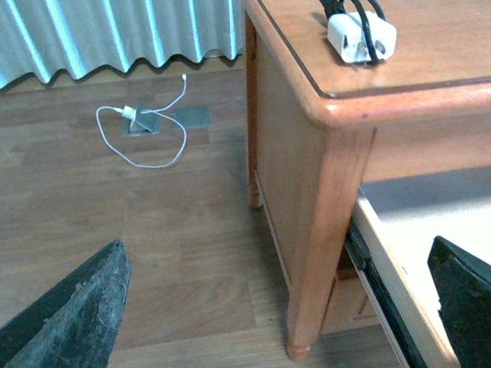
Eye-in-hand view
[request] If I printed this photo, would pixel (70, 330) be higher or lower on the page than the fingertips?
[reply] Lower
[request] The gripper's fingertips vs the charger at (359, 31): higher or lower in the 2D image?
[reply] Lower
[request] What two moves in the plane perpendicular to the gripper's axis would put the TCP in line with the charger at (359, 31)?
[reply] 0.078 m to the right, 0.033 m up
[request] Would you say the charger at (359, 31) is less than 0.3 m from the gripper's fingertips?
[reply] Yes
